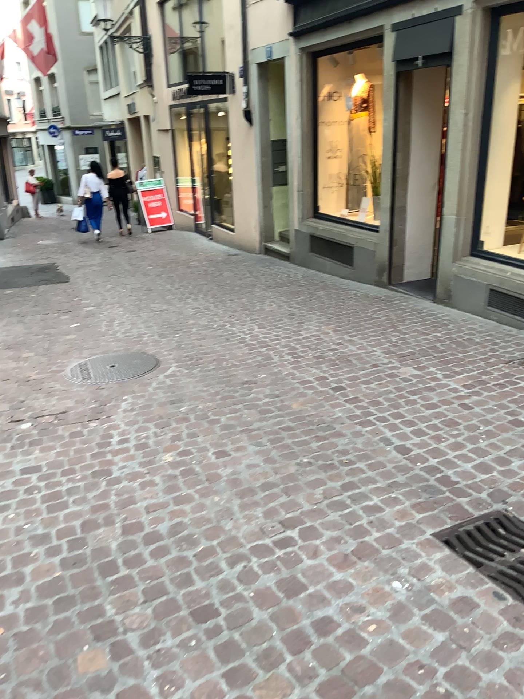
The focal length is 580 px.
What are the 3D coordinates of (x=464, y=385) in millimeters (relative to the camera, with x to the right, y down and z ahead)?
(1299, 276, 3717)

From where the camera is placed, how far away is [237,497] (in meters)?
2.67

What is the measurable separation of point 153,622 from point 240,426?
1509 mm

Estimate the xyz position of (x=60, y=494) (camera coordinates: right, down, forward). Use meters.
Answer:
(-0.95, 0.72, 2.75)

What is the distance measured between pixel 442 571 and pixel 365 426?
1215mm

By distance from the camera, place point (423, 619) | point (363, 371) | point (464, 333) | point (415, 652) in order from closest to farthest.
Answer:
point (415, 652), point (423, 619), point (363, 371), point (464, 333)

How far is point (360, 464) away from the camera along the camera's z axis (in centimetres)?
290

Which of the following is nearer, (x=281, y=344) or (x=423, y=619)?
(x=423, y=619)

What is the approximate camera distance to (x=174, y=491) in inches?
108

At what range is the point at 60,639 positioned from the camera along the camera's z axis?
6.32 ft

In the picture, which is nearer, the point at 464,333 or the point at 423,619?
the point at 423,619

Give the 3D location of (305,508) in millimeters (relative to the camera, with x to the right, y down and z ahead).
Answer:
(198, 732, 2562)

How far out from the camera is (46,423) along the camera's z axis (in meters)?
3.52

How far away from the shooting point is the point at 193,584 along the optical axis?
84.1 inches

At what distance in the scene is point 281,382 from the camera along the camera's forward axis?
13.1 ft

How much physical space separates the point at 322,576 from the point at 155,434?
1479 mm

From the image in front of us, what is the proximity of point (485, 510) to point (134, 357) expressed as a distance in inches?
117

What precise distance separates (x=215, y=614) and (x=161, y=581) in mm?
277

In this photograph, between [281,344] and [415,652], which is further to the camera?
[281,344]

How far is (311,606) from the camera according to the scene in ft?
6.59

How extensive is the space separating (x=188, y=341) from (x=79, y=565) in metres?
2.84

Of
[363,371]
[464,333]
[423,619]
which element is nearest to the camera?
[423,619]

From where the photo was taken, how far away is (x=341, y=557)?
2.24 m
